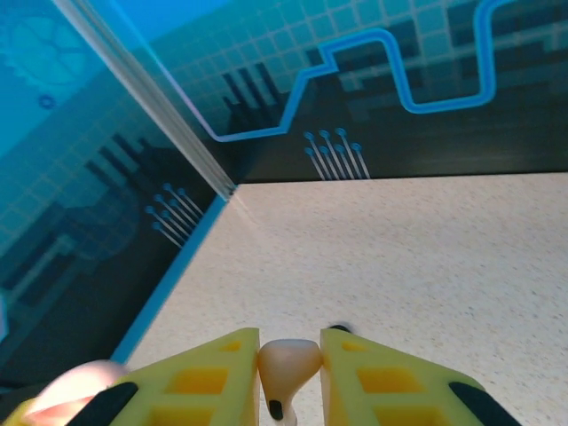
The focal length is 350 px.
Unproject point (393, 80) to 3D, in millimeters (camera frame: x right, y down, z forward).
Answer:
(170, -214, 543)

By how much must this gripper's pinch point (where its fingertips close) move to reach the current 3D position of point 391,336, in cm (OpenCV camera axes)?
(15.2, 13.8, 40.4)

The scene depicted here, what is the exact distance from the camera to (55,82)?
2.179 ft

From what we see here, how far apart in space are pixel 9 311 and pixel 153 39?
0.579 meters

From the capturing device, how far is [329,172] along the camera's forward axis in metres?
0.776

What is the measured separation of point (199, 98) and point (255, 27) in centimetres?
24.7

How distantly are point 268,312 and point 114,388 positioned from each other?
58.4 cm

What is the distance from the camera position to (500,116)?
51.5cm

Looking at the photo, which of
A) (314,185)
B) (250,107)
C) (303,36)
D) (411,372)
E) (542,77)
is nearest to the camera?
(411,372)

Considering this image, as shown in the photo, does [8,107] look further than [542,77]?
Yes

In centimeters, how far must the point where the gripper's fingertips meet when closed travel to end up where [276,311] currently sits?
54.6

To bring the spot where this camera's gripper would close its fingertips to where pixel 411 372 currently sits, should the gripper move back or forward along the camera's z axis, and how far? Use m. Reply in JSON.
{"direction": "back", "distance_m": 0.026}

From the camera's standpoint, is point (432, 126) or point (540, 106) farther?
point (432, 126)

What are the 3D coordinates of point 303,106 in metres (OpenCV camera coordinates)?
(0.036, -0.210, 0.661)

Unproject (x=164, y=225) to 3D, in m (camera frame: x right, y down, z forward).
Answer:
(-0.299, 0.023, 0.861)

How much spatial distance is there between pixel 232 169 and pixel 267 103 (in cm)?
27.6

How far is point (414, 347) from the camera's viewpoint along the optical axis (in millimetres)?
474

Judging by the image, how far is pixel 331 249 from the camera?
2.151ft

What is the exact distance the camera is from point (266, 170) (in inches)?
34.39

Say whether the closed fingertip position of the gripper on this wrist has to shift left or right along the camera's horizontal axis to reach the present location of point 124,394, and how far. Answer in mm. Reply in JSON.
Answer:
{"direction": "left", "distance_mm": 30}

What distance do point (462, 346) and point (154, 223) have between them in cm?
69.1

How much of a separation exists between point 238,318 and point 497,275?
435mm

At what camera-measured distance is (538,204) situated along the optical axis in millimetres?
522

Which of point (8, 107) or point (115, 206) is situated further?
point (115, 206)

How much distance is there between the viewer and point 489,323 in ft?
1.473

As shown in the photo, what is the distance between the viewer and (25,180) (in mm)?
631

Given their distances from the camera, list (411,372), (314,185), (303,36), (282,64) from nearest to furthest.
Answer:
(411,372)
(303,36)
(282,64)
(314,185)
